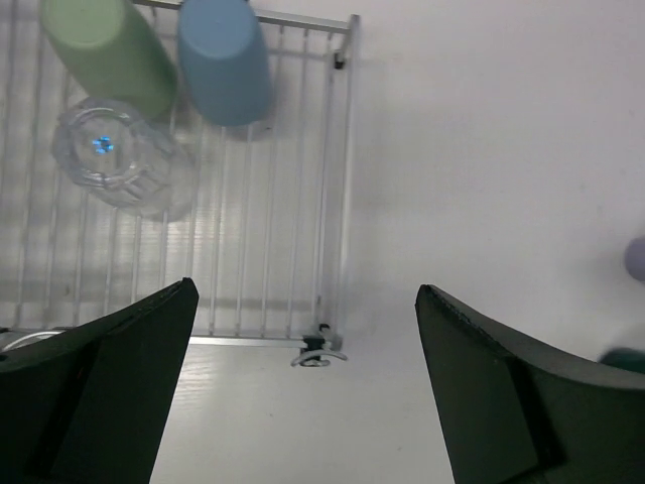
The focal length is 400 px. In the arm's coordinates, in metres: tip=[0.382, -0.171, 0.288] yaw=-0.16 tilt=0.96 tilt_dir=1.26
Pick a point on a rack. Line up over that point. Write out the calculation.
Rack: pixel (260, 239)
Spot straight below the gripper: (264, 278)
Gap right in the picture: about -0.006 m
Gap up in the picture: about 0.042 m
Picture right, in the arm's axes = (cos(yaw), sin(yaw)) = (cos(-0.16), sin(-0.16)) = (0.987, -0.159)
Picture up, in the arm's axes = (-sin(yaw), cos(yaw)) = (0.159, 0.987)
Move = gap right * picture right + gap up * picture up = -0.006 * (0.987, -0.159) + 0.042 * (0.159, 0.987) = (0.001, 0.042) m
New position = tip + move = (0.382, -0.171) + (0.001, 0.042) = (0.383, -0.129) m
Distance to move = sqrt(0.001^2 + 0.042^2) = 0.042 m
Lined up before moving (within 0.02 m)? 0.042 >= 0.02, so no
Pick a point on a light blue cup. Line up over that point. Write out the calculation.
Light blue cup: pixel (223, 47)
Spot straight below the gripper: (264, 278)
Gap right in the picture: about -0.040 m
Gap up in the picture: about 0.160 m
Picture right, in the arm's axes = (cos(yaw), sin(yaw)) = (cos(-0.16), sin(-0.16)) = (0.987, -0.159)
Picture up, in the arm's axes = (-sin(yaw), cos(yaw)) = (0.159, 0.987)
Move = gap right * picture right + gap up * picture up = -0.040 * (0.987, -0.159) + 0.160 * (0.159, 0.987) = (-0.014, 0.164) m
New position = tip + move = (0.382, -0.171) + (-0.014, 0.164) = (0.368, -0.007) m
Distance to move = sqrt((-0.014)^2 + 0.164^2) = 0.165 m
Lined up before moving (within 0.02 m)? 0.165 >= 0.02, so no
